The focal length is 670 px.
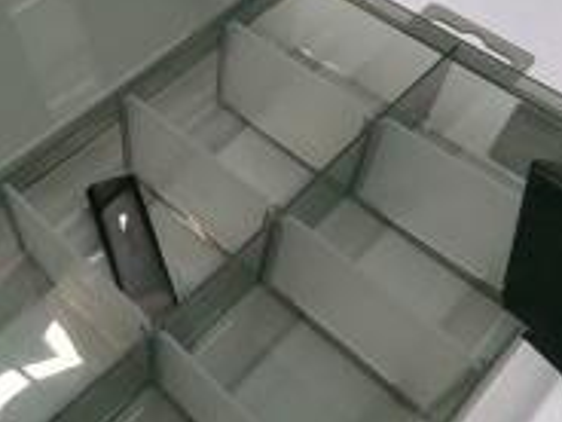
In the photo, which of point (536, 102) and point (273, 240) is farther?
point (536, 102)

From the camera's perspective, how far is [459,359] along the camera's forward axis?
17.3 centimetres

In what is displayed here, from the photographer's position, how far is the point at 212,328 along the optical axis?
0.679 feet

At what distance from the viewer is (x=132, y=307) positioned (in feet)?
0.540

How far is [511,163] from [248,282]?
4.18 inches

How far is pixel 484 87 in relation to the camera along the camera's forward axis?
24.0cm

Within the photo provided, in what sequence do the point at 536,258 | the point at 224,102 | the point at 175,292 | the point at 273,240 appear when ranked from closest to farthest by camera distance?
the point at 536,258, the point at 273,240, the point at 175,292, the point at 224,102

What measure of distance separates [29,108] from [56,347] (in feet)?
0.327

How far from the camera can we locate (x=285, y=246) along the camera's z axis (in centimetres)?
19.6

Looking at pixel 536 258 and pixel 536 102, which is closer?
pixel 536 258

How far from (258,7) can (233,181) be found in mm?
82

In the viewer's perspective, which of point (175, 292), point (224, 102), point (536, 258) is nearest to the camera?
point (536, 258)

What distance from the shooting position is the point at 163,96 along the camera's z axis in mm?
248

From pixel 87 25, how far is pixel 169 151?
10.1 centimetres

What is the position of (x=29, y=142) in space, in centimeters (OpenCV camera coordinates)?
(-9.5, -2.6, 23.7)

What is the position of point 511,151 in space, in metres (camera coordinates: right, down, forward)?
(0.078, -0.021, 0.247)

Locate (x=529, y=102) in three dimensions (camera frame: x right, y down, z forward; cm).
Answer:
(7.9, -3.6, 23.3)

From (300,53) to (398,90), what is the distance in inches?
1.72

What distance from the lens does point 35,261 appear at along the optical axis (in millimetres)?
212

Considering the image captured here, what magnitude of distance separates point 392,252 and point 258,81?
0.245ft

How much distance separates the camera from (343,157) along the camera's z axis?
0.675ft

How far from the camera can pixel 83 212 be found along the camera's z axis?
0.738ft
